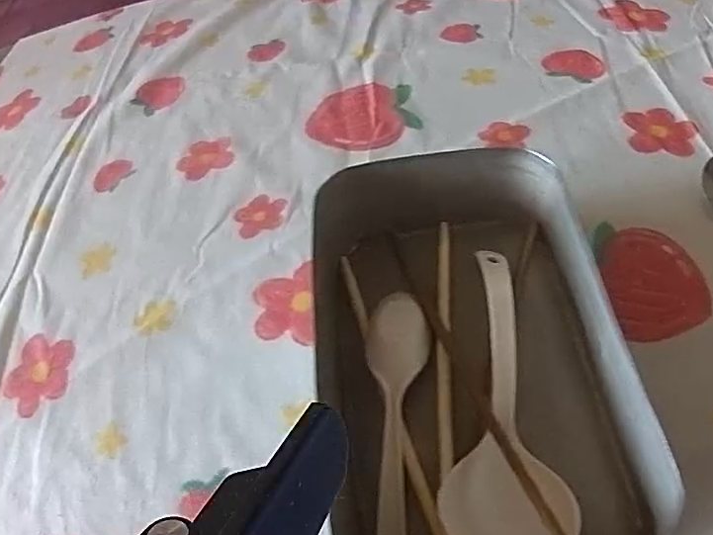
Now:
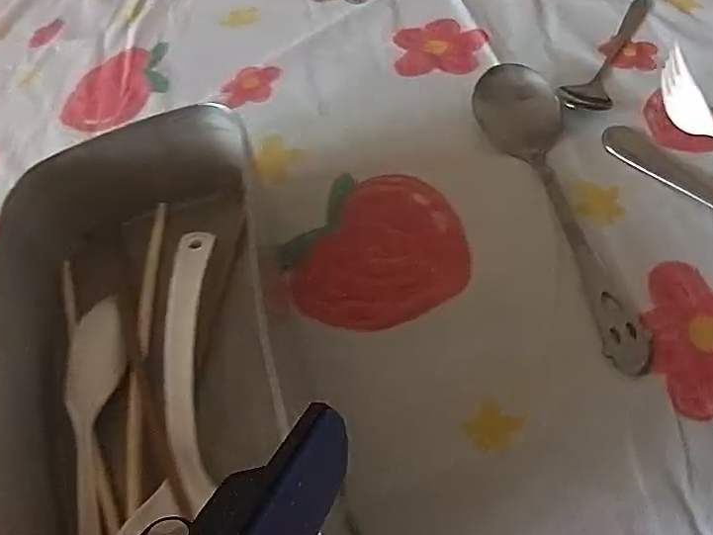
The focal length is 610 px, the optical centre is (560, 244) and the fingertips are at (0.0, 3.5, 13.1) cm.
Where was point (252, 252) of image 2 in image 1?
[589, 277]
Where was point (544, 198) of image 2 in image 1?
out of view
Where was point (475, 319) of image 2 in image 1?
out of view
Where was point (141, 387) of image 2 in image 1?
[448, 367]
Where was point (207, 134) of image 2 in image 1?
[512, 174]
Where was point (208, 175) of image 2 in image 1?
[498, 206]
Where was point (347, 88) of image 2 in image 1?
[592, 153]
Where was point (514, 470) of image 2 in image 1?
out of view
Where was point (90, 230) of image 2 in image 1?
[371, 235]
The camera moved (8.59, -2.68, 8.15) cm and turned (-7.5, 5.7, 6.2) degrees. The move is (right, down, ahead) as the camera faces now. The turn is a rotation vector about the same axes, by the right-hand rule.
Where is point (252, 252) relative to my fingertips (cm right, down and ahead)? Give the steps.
In image 1: (589, 277)
Lens distortion: too large to triangulate
Depth by eye ~ 17.7 cm
Right of the camera ~ -9.8 cm
Down from the camera ~ 0.2 cm
Offset = (right, down, depth) - fingertips = (-9.8, 0.2, 17.7) - (0.0, 3.5, 13.1) = (-9.8, -3.3, 4.6) cm
Would closing now pinch that exact spot? no
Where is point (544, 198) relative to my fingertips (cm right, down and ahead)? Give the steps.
In image 1: out of view, so can't triangulate
Depth by eye ~ 27.0 cm
Right of the camera = (x - centre x) * depth / focal length = (544 - 560) * 27.0 / 610 = -0.7 cm
Down from the camera = (y - centre y) * depth / focal length = (198 - 244) * 27.0 / 610 = -2.0 cm
Offset = (right, down, depth) - fingertips = (-0.7, -2.0, 27.0) - (0.0, 3.5, 13.1) = (-0.7, -5.5, 13.9) cm
Would closing now pinch that exact spot? no
